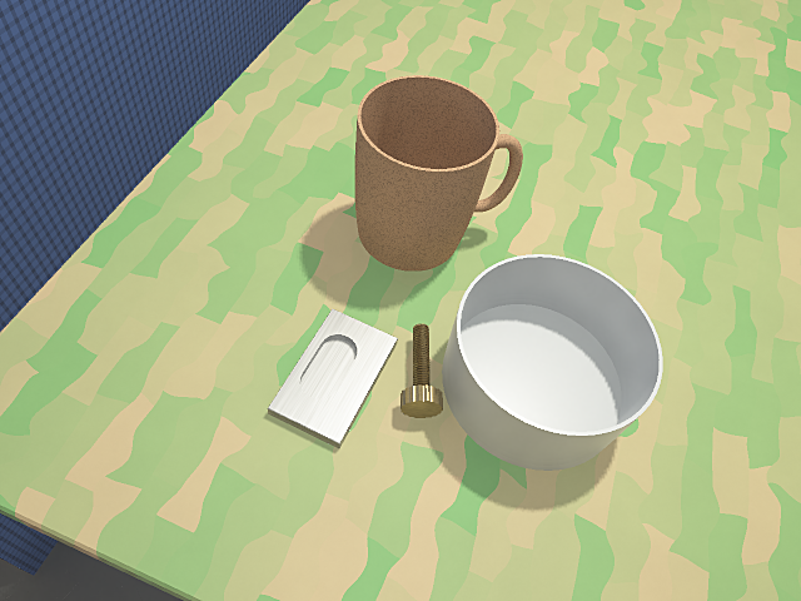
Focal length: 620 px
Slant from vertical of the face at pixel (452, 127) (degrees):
1
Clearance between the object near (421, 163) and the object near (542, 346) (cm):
4.7
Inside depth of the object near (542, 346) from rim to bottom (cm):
5.9
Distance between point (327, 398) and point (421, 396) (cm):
6.4
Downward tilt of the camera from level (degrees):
55
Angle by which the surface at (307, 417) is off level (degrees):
1
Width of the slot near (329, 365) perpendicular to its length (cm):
2.7
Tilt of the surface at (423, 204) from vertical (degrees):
1
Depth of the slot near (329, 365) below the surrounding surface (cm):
0.6
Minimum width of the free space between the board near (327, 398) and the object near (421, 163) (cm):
6.1
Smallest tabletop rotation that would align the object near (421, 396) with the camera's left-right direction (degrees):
89
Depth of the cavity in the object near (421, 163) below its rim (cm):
10.9
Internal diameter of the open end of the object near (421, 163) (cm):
9.5
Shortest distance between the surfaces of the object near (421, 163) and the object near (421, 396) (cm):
5.9
